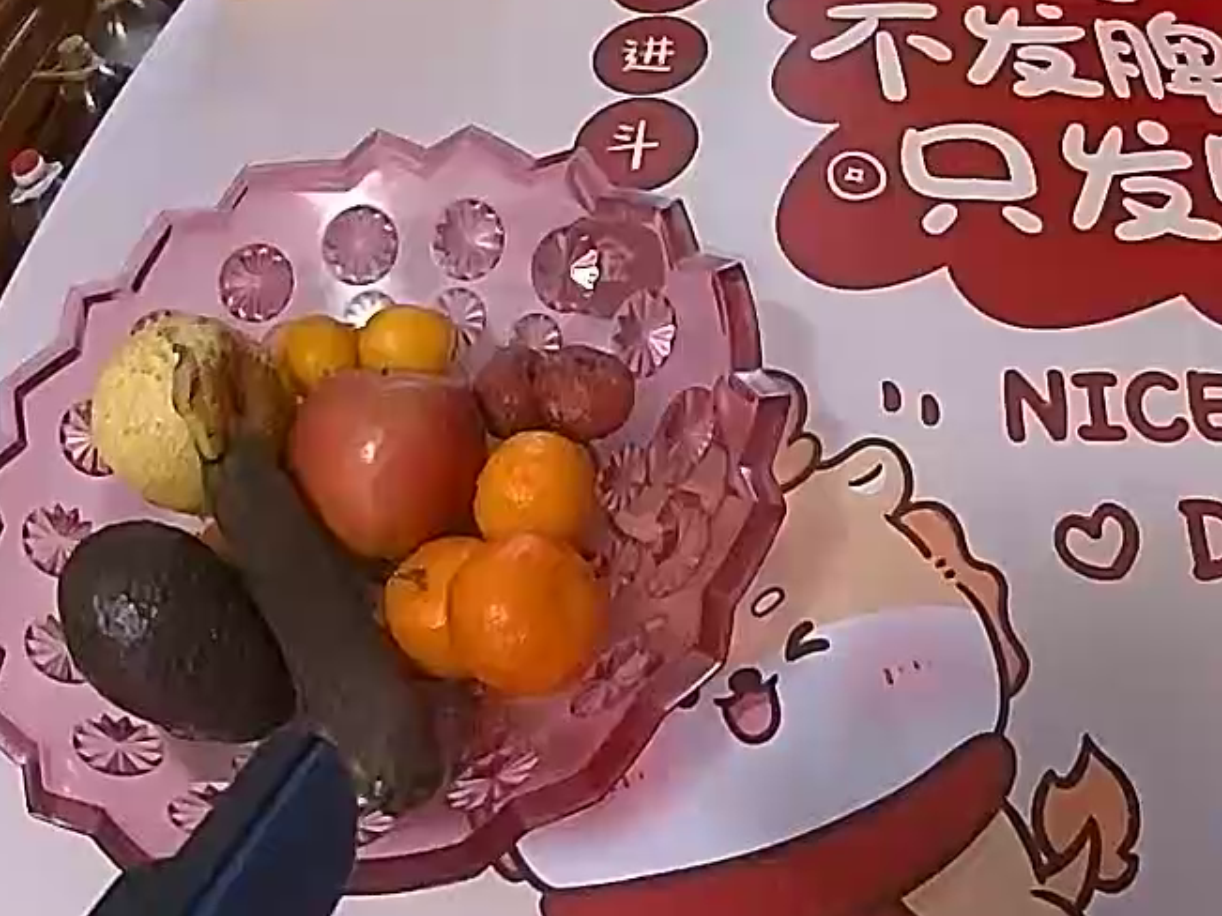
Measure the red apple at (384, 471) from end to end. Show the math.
Real size: about 5.9 cm
Endpoints: (377, 559), (394, 372)
Apparent size = sqrt((394 - 377)^2 + (559 - 372)^2) = 188 px
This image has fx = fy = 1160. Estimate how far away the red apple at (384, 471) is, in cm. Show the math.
Distance from the camera = focal length * real size / apparent size = 1160 * 5.9 / 188 = 36.4 cm
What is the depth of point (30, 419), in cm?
34.8
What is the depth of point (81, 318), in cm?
36.6
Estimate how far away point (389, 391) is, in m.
0.348
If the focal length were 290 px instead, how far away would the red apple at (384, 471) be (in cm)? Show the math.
Distance from the camera = focal length * real size / apparent size = 290 * 5.9 / 188 = 9.1 cm
